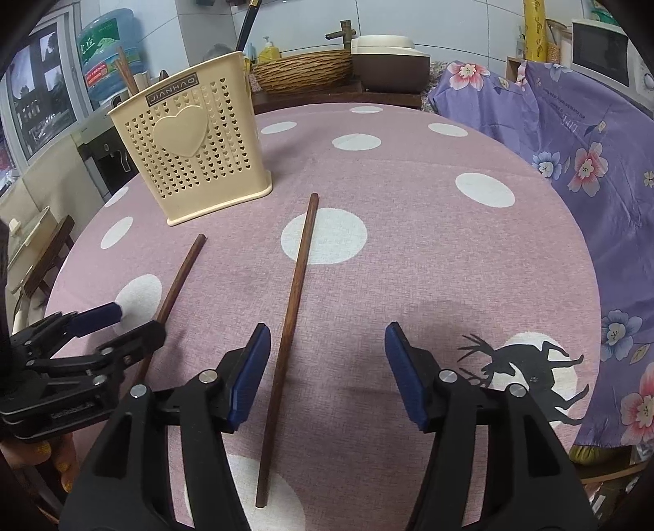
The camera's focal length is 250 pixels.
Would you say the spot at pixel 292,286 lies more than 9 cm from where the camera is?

Yes

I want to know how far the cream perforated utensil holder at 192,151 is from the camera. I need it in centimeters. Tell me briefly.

19.7 cm.

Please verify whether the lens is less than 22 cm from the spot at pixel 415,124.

No

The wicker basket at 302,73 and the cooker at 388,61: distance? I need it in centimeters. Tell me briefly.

About 27.6 cm, straight-line.

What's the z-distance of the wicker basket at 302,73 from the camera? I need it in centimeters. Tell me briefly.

61.9 cm.

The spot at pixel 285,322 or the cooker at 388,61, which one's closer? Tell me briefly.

Going with the spot at pixel 285,322.

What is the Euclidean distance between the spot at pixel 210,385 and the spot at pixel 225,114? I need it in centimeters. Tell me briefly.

The distance is about 21.4 cm.

